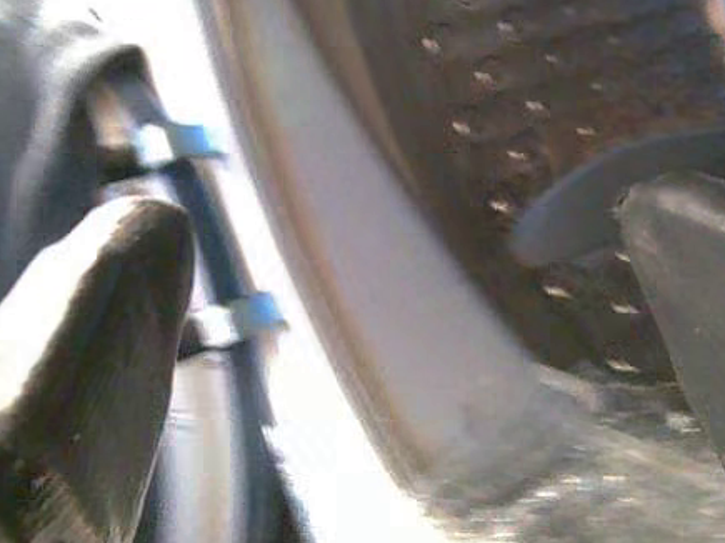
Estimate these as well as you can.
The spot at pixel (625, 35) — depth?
~19.5 inches
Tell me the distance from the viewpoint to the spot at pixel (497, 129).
~16.8 inches
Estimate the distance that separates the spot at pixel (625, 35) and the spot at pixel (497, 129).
~6.3 inches
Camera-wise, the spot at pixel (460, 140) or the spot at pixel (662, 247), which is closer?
The spot at pixel (662, 247)
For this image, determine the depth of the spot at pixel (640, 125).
~19.2 inches
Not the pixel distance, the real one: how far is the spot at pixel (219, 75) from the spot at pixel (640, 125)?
~14.3 inches
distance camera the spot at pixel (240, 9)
~9.3 inches
